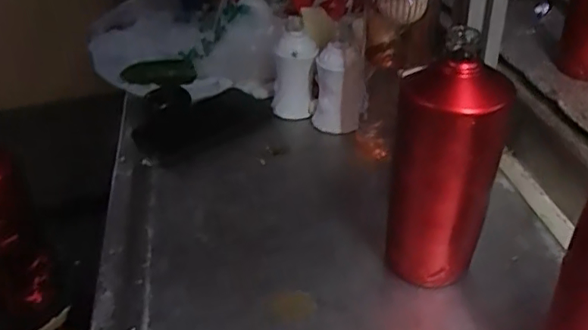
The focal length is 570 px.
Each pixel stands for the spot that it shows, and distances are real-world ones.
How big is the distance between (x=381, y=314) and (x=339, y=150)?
0.900 feet

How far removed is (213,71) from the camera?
78.8cm

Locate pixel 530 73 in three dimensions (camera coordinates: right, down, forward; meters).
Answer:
(0.326, -0.126, 0.789)

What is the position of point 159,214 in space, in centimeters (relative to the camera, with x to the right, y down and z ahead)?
(-13.4, 4.9, 57.0)

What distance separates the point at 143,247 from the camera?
52.6 centimetres

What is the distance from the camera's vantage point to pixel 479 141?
0.421 metres

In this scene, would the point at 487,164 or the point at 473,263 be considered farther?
the point at 473,263

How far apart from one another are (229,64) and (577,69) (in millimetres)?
474

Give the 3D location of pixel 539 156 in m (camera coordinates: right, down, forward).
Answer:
(0.310, -0.011, 0.722)

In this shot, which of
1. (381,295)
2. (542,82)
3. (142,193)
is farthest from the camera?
(542,82)

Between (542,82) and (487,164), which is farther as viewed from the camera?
(542,82)

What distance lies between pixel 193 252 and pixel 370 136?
11.62 inches

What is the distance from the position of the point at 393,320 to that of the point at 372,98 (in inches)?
12.23

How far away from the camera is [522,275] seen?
475mm

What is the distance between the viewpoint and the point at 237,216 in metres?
0.588

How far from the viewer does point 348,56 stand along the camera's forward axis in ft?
2.324

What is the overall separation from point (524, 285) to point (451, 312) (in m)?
0.063

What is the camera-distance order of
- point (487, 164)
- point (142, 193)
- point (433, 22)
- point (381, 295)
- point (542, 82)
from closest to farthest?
point (487, 164) → point (381, 295) → point (142, 193) → point (433, 22) → point (542, 82)

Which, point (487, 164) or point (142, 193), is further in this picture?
point (142, 193)

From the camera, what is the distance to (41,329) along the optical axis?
61.7 centimetres

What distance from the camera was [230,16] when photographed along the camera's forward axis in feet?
2.875

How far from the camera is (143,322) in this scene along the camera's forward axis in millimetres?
459

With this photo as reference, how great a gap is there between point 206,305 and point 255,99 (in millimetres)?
395
